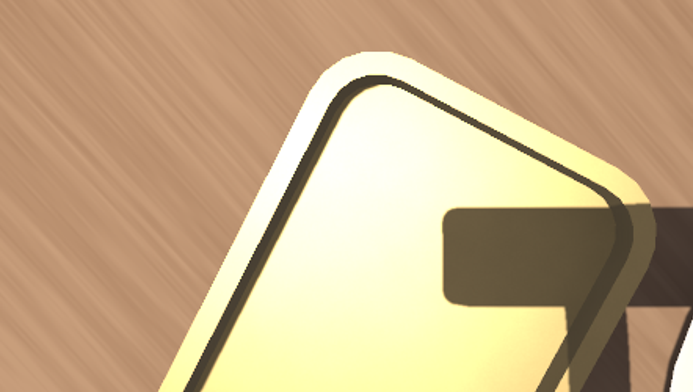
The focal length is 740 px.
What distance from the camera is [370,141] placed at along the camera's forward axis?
0.808ft

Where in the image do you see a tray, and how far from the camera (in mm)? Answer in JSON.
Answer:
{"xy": [397, 333], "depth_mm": 245}

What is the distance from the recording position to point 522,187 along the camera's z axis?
0.242 meters

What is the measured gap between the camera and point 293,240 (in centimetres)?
24.9

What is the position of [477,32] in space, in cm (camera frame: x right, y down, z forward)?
(4.4, -5.4, 24.6)

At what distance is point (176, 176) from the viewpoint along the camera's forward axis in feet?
0.838

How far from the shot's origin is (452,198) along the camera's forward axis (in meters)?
0.244

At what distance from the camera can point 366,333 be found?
246mm

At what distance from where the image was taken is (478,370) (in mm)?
243

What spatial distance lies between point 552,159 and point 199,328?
0.121 m

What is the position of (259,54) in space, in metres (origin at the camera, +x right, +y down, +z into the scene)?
(-0.029, -0.047, 0.253)

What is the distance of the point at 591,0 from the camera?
24.3cm
